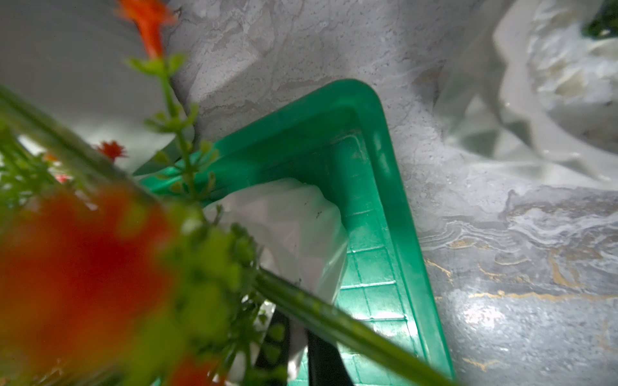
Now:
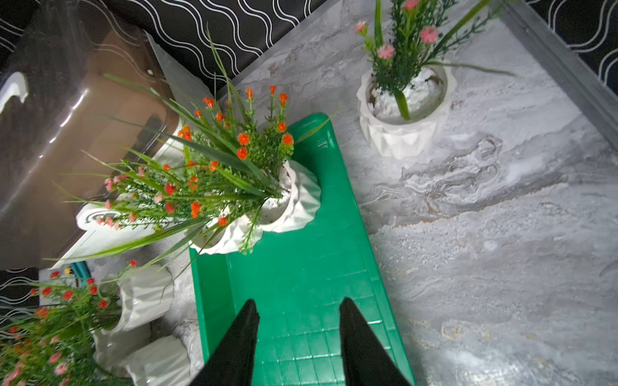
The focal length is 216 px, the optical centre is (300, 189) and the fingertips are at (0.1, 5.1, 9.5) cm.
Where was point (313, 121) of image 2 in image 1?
[334, 105]
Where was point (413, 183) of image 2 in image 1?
[529, 225]
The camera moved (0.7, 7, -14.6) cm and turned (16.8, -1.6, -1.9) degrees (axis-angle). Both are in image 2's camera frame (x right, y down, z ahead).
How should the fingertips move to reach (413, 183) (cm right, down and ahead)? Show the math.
Match in image 1: (529, 225)
Lens distortion: small
Corrected for the turn = (529, 225) rotated by (-16.8, 1.6, 1.9) degrees = (566, 307)
Shift in x = 566 - 413 = 153 px
Pixels from centre = 566 - 300 = 266 px
Depth = (focal length * move right - pixels from centre * move ahead) / shift = (216 * 0.7 - 266 * (-14.6)) / 153 = (151.2 - (-3883.6)) / 153 = 4034.8 / 153 = 26.4 cm
Right of the camera = (x - centre x) * depth / focal length = (413 - 300) * 26.4 / 216 = 13.8 cm
Down from the camera = (y - centre y) * depth / focal length = (183 - 189) * 26.4 / 216 = -0.7 cm
Offset = (right, down, depth) - fingertips = (13.8, -0.7, 26.4) - (0.1, 5.1, 9.5) = (13.7, -5.8, 16.9) cm
Between the fingers? no
